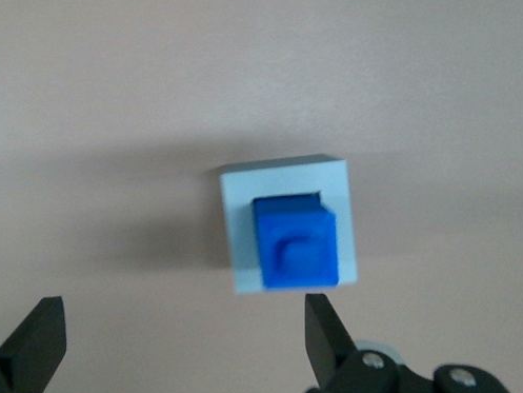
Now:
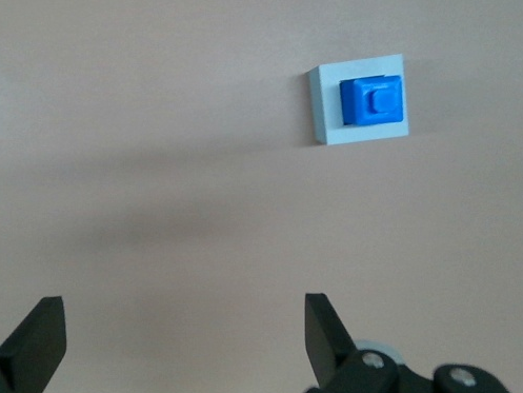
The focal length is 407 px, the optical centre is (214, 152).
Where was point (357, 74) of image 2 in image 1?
[278, 189]
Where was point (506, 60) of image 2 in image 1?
[493, 158]
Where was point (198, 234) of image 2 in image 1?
[73, 382]
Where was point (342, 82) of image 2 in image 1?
[256, 201]
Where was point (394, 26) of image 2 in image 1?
[341, 107]
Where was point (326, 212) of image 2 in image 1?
[249, 357]
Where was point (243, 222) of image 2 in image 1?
[135, 368]
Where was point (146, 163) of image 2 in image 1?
[3, 282]
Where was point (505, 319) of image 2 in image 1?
out of view
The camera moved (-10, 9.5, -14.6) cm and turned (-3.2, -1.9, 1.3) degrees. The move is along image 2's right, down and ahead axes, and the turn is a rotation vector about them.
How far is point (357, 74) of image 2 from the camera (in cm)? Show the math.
In image 1: (278, 189)
Lens distortion: small
Without the rotation = (278, 189) rotated by (3.2, 1.9, -1.3) degrees = (292, 165)
Parallax in y = 165 - 74 = 91 px
Pixels from centre = 165 - 152 = 13 px
Depth = (focal length * move down - pixels from centre * move ahead) / parallax = (407 * 9.5 - 13 * (-14.6)) / 91 = (3866.5 - (-189.8)) / 91 = 4056.3 / 91 = 44.6 cm
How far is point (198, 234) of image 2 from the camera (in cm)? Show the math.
In image 1: (73, 382)
Lens distortion: small
Without the rotation = (73, 382) rotated by (3.2, 1.9, -1.3) degrees = (97, 354)
Parallax in y = 354 - 234 = 120 px
Pixels from centre = 354 - 152 = 202 px
Depth = (focal length * move down - pixels from centre * move ahead) / parallax = (407 * 9.5 - 202 * (-14.6)) / 120 = (3866.5 - (-2949.2)) / 120 = 6815.7 / 120 = 56.8 cm
